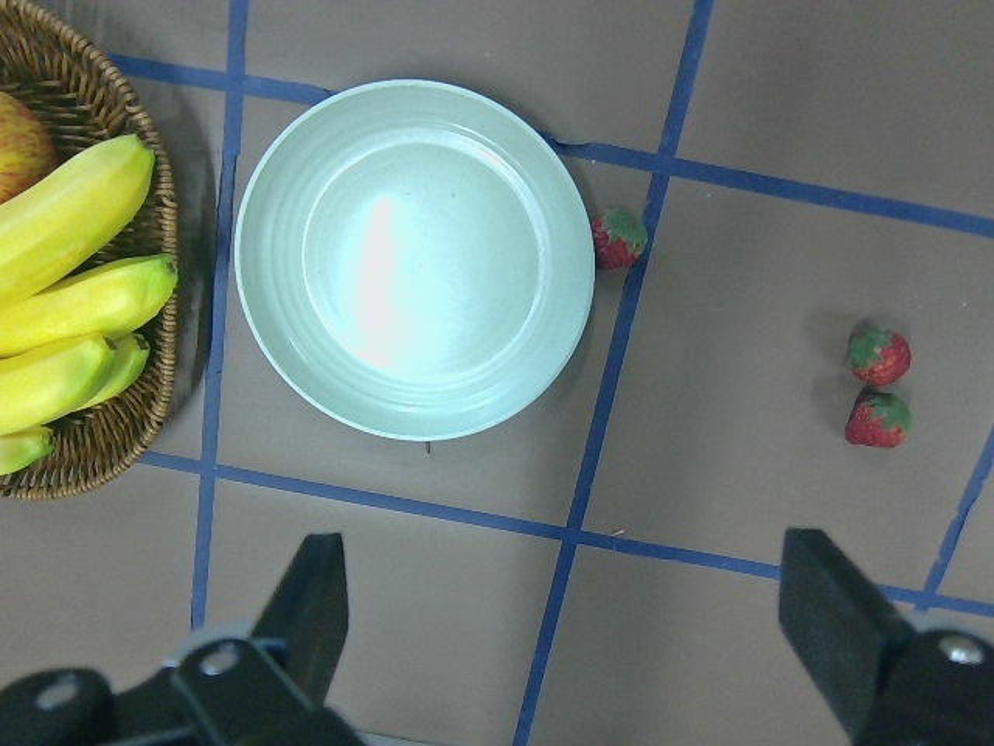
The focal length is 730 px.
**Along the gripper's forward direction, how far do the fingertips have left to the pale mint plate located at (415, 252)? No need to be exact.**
That'd be 0.27 m.

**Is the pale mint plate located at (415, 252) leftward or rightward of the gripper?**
My answer: left.

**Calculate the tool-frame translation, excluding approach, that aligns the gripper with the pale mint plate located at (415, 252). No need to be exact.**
It's 0.07 m left and 0.05 m up.

